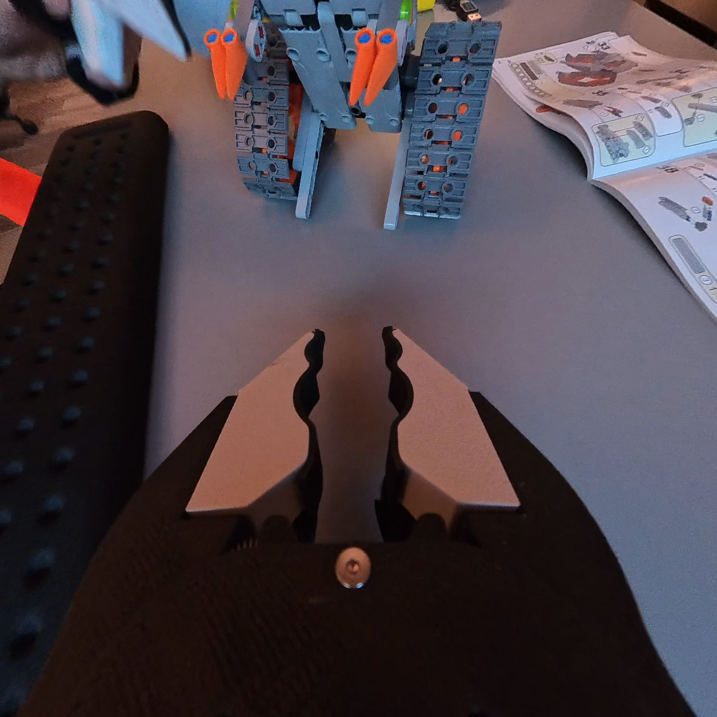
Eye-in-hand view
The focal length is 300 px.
Camera distance of the open instruction booklet located at 621,116? It's 0.209 m away.
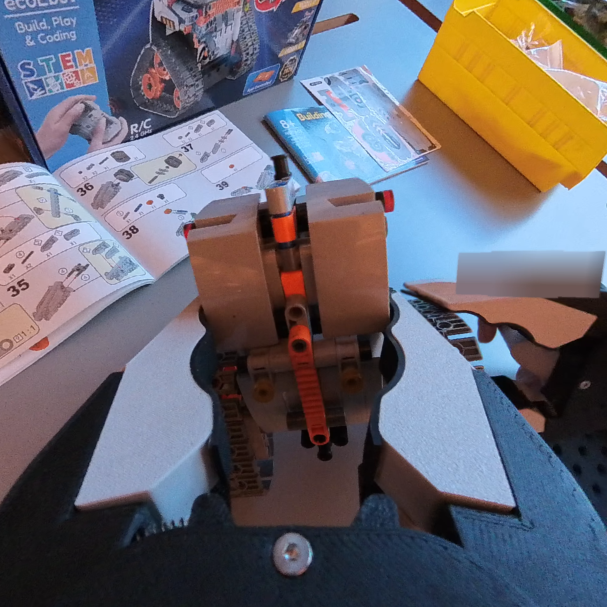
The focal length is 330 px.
Camera distance of pixel 255,223? It's 0.109 m away.
